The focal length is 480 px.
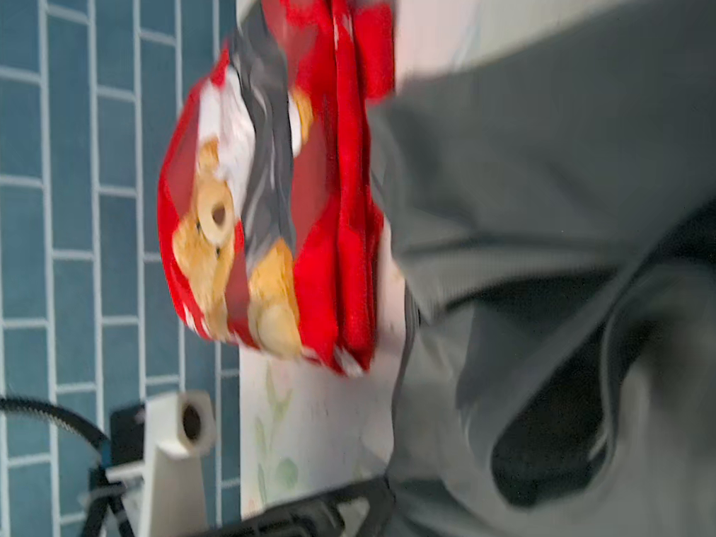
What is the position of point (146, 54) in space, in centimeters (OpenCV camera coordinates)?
(-21.7, -20.2, 50.4)

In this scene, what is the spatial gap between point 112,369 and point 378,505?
35.6 cm

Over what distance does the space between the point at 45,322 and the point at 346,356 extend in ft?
1.137

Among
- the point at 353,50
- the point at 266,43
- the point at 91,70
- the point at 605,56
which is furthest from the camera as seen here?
the point at 91,70

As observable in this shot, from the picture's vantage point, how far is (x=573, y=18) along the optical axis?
0.562 ft

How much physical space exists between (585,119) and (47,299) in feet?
1.564

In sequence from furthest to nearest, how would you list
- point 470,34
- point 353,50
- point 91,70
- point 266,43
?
point 91,70 > point 266,43 > point 353,50 > point 470,34

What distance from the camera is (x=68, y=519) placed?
0.456 m

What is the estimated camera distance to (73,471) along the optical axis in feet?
1.504

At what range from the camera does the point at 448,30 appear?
0.737 feet

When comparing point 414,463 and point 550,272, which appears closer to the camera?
point 550,272

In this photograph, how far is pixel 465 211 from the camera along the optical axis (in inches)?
7.84

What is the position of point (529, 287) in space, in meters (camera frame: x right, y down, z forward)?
(0.063, 0.007, 0.175)

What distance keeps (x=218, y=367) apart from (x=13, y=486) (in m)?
0.213

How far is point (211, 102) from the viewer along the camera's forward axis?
0.353 metres

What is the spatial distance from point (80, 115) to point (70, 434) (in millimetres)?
292

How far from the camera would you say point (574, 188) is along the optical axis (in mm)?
168

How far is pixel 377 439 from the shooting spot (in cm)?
27.0

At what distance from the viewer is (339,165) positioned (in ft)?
0.855

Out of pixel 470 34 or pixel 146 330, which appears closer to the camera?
pixel 470 34

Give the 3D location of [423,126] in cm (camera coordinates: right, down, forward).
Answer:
(3.0, -5.9, 22.2)
